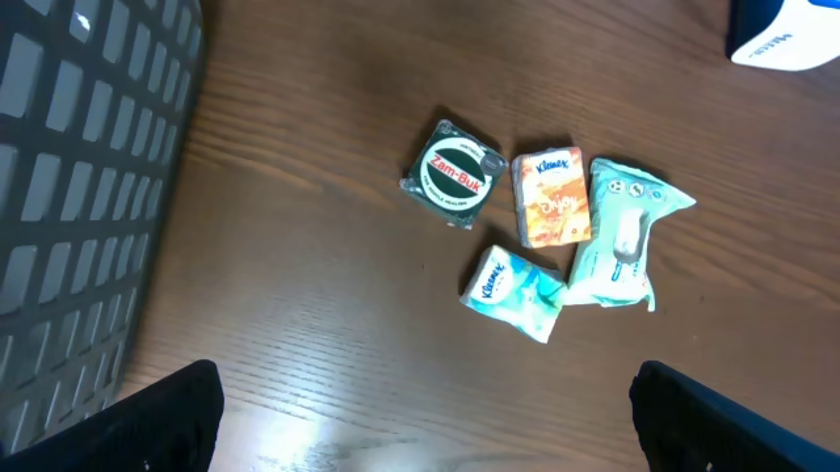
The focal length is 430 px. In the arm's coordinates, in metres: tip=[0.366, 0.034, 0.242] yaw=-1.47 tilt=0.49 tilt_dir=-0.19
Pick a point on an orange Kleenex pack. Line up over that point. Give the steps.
Orange Kleenex pack: pixel (551, 197)
Where the gripper would land: (373, 283)
Offset right in the image ≈ 0.134 m
Offset up in the image ≈ 0.070 m
Image right, in the arm's axes = (cos(yaw), sin(yaw)) = (cos(-1.47), sin(-1.47)) = (0.101, -0.995)
Image up, in the arm's axes = (-sin(yaw), cos(yaw)) = (0.995, 0.101)
Move = offset right × image right + offset up × image up = 0.134 × (0.101, -0.995) + 0.070 × (0.995, 0.101) = (0.083, -0.126) m
Target = tip + move = (0.366, 0.034) + (0.083, -0.126) = (0.449, -0.092) m
Length of the move = √(0.083² + (-0.126)²) = 0.151 m
Already lined up (within 0.02 m)? 0.151 ≥ 0.02, so no
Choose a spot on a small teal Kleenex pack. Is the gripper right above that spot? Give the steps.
Small teal Kleenex pack: pixel (516, 291)
Where the gripper would land: (373, 283)
Offset right in the image ≈ 0.105 m
Offset up in the image ≈ -0.003 m
Image right, in the arm's axes = (cos(yaw), sin(yaw)) = (cos(-1.47), sin(-1.47)) = (0.101, -0.995)
Image up, in the arm's axes = (-sin(yaw), cos(yaw)) = (0.995, 0.101)
Move = offset right × image right + offset up × image up = 0.105 × (0.101, -0.995) + (-0.003) × (0.995, 0.101) = (0.008, -0.105) m
Target = tip + move = (0.366, 0.034) + (0.008, -0.105) = (0.374, -0.071) m
Length of the move = √(0.008² + (-0.105)²) = 0.105 m
Lined up (within 0.02 m)? 0.105 ≥ 0.02, so no
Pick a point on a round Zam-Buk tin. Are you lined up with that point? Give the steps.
Round Zam-Buk tin: pixel (454, 176)
Where the gripper would land: (373, 283)
Offset right in the image ≈ 0.059 m
Offset up in the image ≈ 0.085 m
Image right, in the arm's axes = (cos(yaw), sin(yaw)) = (cos(-1.47), sin(-1.47)) = (0.101, -0.995)
Image up, in the arm's axes = (-sin(yaw), cos(yaw)) = (0.995, 0.101)
Move = offset right × image right + offset up × image up = 0.059 × (0.101, -0.995) + 0.085 × (0.995, 0.101) = (0.091, -0.050) m
Target = tip + move = (0.366, 0.034) + (0.091, -0.050) = (0.457, -0.016) m
Length of the move = √(0.091² + (-0.050)²) = 0.104 m
Lined up (within 0.02 m)? 0.104 ≥ 0.02, so no
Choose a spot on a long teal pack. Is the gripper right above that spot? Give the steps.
Long teal pack: pixel (624, 236)
Where the gripper would land: (373, 283)
Offset right in the image ≈ 0.192 m
Offset up in the image ≈ 0.040 m
Image right, in the arm's axes = (cos(yaw), sin(yaw)) = (cos(-1.47), sin(-1.47)) = (0.101, -0.995)
Image up, in the arm's axes = (-sin(yaw), cos(yaw)) = (0.995, 0.101)
Move = offset right × image right + offset up × image up = 0.192 × (0.101, -0.995) + 0.040 × (0.995, 0.101) = (0.059, -0.187) m
Target = tip + move = (0.366, 0.034) + (0.059, -0.187) = (0.425, -0.153) m
Length of the move = √(0.059² + (-0.187)²) = 0.196 m
Lined up (within 0.02 m)? 0.196 ≥ 0.02, so no
